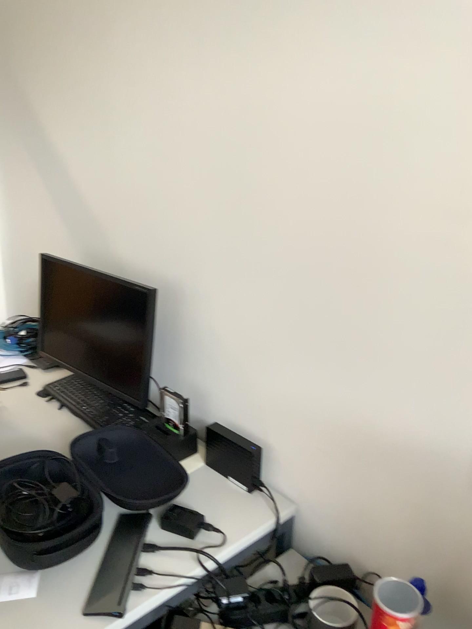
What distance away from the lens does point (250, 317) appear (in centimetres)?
132

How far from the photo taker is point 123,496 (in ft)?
4.14

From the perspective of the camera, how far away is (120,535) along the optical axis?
1.16 meters

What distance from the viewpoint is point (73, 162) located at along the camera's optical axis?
1.86m

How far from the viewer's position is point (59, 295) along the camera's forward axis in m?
1.74

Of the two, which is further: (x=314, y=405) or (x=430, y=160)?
(x=314, y=405)

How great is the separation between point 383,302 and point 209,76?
0.70m

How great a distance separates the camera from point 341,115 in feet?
3.31

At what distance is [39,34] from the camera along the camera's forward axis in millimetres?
1881

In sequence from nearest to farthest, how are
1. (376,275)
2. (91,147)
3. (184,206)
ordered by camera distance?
(376,275) → (184,206) → (91,147)

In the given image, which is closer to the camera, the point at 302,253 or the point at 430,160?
the point at 430,160

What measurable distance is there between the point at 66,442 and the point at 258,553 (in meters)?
0.64

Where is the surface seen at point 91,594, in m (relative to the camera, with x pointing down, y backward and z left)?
(0.55, -1.00, 0.28)

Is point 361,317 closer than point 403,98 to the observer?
No

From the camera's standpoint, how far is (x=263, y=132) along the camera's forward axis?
46.1 inches

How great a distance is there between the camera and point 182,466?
139 centimetres

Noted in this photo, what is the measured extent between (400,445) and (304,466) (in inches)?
11.6

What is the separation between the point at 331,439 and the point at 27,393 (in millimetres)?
1101

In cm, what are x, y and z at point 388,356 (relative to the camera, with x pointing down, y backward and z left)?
(10, -103, -30)

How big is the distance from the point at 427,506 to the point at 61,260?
139 centimetres

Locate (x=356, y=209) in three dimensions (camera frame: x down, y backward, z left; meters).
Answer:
(-0.19, -1.03, -0.24)

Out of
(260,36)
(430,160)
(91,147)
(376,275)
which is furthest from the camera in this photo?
(91,147)

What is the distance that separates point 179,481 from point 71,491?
0.26 meters
